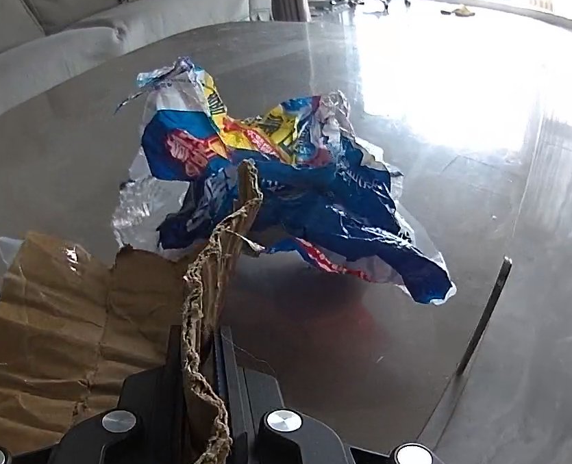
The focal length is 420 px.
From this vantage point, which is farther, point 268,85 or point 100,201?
point 268,85

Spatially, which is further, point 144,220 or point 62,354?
point 144,220

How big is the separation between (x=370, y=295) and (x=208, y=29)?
2.334ft

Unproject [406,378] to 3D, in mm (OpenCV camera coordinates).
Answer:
(51, 58, 161)

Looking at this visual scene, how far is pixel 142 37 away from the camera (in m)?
1.339

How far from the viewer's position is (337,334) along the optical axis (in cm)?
18.1

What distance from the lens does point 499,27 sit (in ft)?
7.836

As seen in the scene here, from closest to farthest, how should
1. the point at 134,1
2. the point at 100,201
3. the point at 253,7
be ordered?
the point at 100,201
the point at 134,1
the point at 253,7

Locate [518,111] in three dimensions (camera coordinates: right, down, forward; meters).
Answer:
(0.229, -0.112, 0.351)

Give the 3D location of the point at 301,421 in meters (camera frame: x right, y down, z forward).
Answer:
(0.004, 0.038, 0.079)

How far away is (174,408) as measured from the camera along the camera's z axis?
83 mm

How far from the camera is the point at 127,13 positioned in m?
1.357

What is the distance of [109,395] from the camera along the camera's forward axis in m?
0.110

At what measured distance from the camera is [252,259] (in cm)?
22.2

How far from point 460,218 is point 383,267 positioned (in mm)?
111

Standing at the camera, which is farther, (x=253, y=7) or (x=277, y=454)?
(x=253, y=7)

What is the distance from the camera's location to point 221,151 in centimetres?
15.6

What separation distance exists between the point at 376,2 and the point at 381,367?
11.462 feet

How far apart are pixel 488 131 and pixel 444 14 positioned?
2.962m

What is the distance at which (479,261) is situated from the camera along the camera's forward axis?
0.209 metres

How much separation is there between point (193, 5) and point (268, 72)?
1.309m

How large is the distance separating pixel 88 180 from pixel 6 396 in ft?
0.814

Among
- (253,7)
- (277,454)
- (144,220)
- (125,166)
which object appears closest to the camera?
(277,454)
